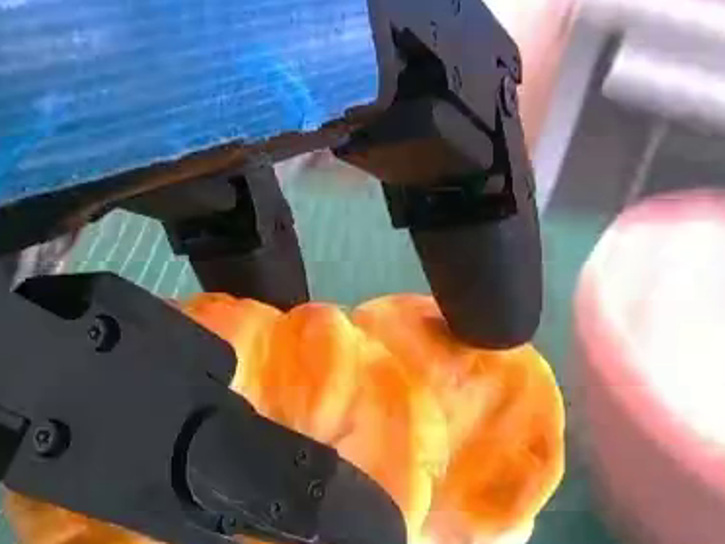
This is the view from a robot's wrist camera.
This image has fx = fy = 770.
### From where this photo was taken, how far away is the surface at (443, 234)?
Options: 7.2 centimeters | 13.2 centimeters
13.2 centimeters

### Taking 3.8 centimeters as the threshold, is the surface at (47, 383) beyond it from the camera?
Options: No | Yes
Yes

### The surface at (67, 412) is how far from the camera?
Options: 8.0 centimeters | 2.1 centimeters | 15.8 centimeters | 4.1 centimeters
8.0 centimeters

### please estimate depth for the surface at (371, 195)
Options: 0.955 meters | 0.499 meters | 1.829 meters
0.499 meters

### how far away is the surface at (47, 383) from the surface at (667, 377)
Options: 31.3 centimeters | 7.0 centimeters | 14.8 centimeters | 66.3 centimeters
31.3 centimeters

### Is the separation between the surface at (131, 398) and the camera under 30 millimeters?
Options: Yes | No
No

